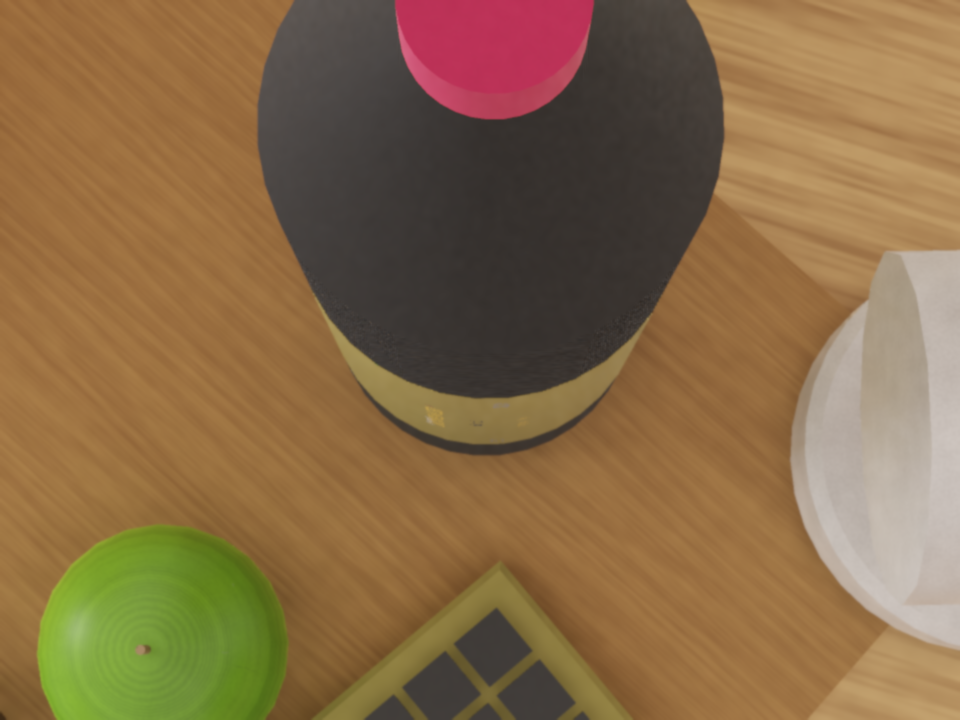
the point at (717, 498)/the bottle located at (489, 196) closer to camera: The bottle located at (489, 196).
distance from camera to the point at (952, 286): 19.3 in.
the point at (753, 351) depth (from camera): 24.7 in.
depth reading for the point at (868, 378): 21.6 in.
